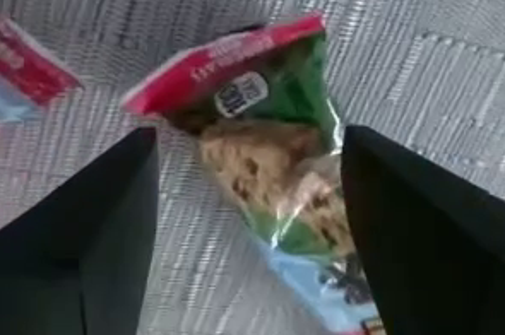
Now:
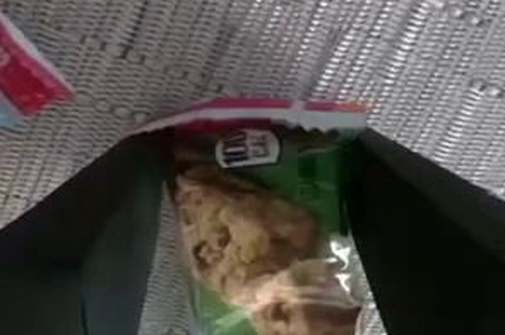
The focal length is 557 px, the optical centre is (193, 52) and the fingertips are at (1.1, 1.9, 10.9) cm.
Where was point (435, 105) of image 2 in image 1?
[387, 54]
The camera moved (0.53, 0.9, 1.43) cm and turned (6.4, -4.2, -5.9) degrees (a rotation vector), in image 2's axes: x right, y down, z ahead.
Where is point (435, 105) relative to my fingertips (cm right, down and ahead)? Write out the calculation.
In image 1: (387, 54)
Lens distortion: small
With the camera's turn undone = (387, 54) rotated by (-6.4, 4.2, 5.9) degrees = (431, 140)
Shift in y = 140 - 105 = 35 px
Pixels from centre = 140 - 52 = 88 px
Depth = (focal length * move down - pixels from centre * move ahead) / shift = (557 * 0.9 - 88 * 1.43) / 35 = (501.3 - 125.84) / 35 = 375.46 / 35 = 10.7 cm
Right of the camera = (x - centre x) * depth / focal length = (435 - 193) * 10.7 / 557 = 4.6 cm
Down from the camera = (y - centre y) * depth / focal length = (105 - 52) * 10.7 / 557 = 1.0 cm
Offset = (right, down, depth) - fingertips = (4.6, 1.0, 10.7) - (1.1, 1.9, 10.9) = (3.5, -0.9, -0.2) cm
If I closed now, would that point be between the fingertips? maybe
